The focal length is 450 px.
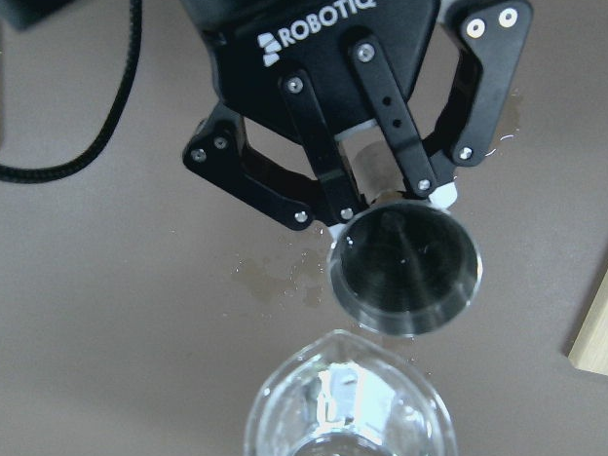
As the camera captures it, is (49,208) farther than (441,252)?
Yes

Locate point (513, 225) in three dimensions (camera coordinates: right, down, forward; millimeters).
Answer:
(185, -2, 398)

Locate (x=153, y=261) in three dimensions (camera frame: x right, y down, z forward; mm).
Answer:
(-149, 33, 445)

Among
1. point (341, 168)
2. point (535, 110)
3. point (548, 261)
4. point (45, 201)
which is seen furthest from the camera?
point (45, 201)

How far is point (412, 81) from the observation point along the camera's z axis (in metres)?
0.163

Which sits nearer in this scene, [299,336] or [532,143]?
[532,143]

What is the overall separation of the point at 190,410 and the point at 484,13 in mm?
481

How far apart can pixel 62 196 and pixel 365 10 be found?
0.384 m

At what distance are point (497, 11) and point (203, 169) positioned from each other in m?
0.120

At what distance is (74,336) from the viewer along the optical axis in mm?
482

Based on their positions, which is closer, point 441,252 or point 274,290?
point 441,252

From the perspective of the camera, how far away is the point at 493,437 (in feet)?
1.542

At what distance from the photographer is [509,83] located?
0.517 feet

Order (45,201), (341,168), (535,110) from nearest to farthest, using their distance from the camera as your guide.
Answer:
(341,168) < (535,110) < (45,201)

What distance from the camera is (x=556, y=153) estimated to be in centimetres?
37.6

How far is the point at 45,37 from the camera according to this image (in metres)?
0.387

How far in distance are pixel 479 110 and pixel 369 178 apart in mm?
61

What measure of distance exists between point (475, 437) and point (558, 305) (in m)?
0.166

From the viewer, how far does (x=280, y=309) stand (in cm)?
44.7

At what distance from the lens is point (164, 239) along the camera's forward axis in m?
0.436

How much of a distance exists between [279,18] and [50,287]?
16.82 inches

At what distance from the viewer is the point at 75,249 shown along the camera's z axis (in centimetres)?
44.9

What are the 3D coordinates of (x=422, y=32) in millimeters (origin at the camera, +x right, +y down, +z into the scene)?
(40, -65, 150)
